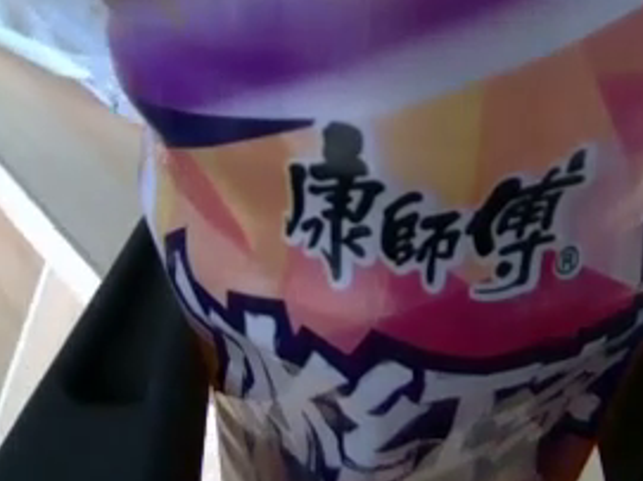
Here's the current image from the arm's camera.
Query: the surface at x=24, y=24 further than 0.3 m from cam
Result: Yes.
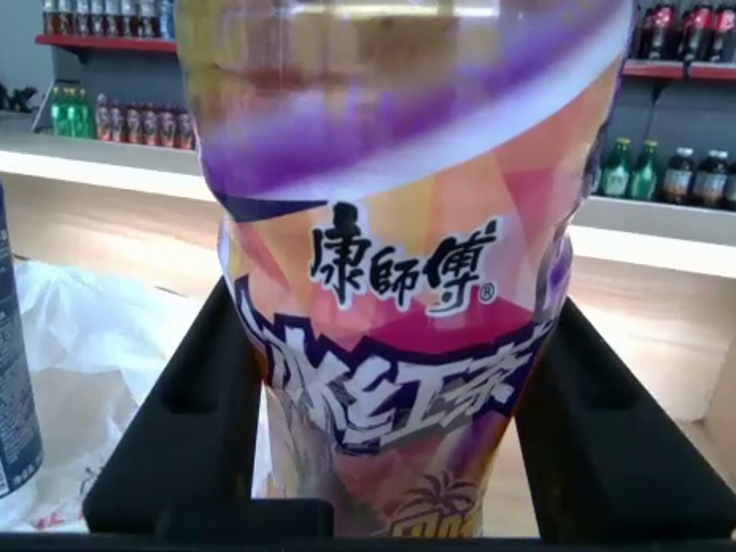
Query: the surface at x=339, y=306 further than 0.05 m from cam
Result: Yes.
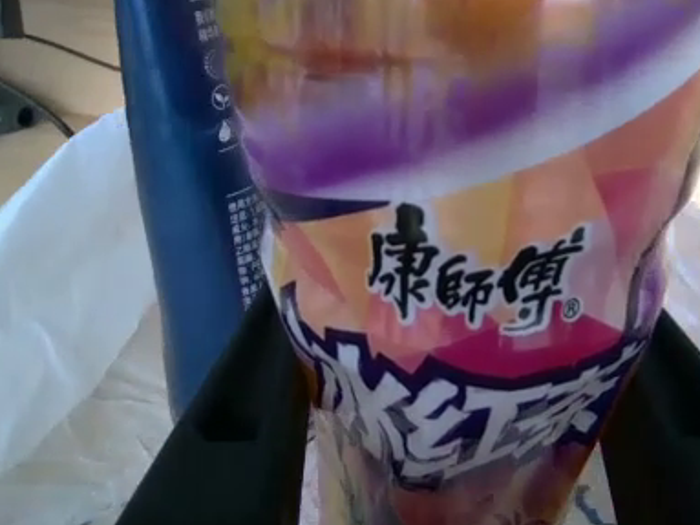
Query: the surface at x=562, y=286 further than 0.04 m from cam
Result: Yes.
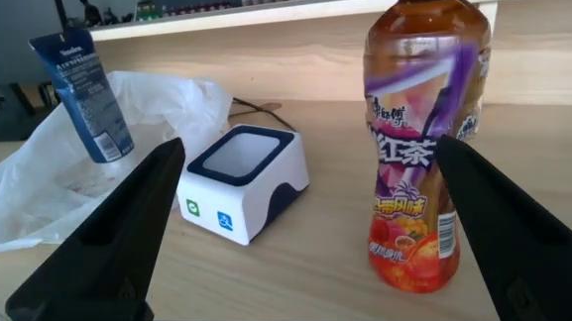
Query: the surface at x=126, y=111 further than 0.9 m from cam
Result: No.
